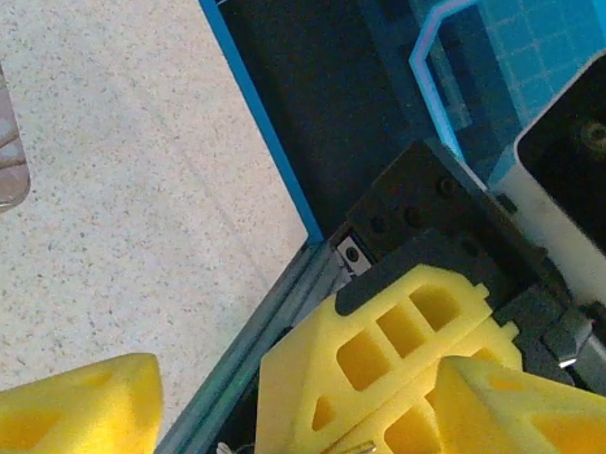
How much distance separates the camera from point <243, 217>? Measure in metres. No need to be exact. approx. 0.55 m
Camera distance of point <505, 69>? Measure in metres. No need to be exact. approx. 0.60 m
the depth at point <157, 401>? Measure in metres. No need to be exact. approx. 0.09 m
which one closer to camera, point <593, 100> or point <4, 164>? point <593, 100>
